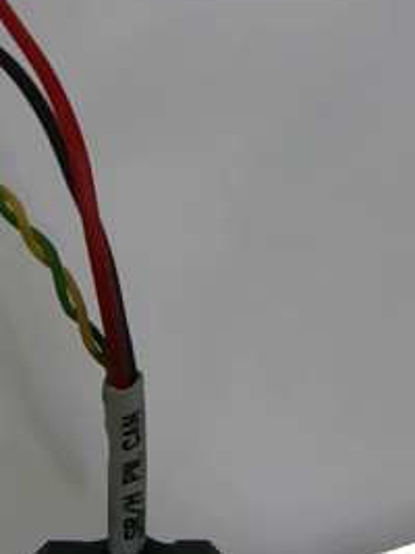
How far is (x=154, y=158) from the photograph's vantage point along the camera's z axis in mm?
184

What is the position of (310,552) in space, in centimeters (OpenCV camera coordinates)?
(2.6, 7.1, 22.7)

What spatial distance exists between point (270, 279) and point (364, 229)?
2.5cm

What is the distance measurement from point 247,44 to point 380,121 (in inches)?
1.40

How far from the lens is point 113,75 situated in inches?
6.93

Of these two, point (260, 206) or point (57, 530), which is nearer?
point (260, 206)

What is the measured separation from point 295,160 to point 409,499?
0.096 metres

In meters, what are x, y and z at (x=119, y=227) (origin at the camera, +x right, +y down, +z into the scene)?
(-0.020, -0.012, 0.189)

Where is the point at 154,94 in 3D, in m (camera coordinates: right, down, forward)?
(-0.012, -0.041, 0.179)

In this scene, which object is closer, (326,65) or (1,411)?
(326,65)

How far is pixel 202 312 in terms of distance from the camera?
0.654ft

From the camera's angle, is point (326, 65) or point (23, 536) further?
point (23, 536)

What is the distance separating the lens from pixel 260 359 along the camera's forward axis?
8.09 inches

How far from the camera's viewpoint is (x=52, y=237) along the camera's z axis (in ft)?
0.618

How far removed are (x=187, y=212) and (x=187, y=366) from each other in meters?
0.039

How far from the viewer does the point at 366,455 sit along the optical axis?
0.219 metres

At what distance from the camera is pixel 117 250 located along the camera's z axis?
0.627ft

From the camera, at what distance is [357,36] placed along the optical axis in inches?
7.07

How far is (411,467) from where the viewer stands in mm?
221

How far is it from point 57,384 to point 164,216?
1.96 inches

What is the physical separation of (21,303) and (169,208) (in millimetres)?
42
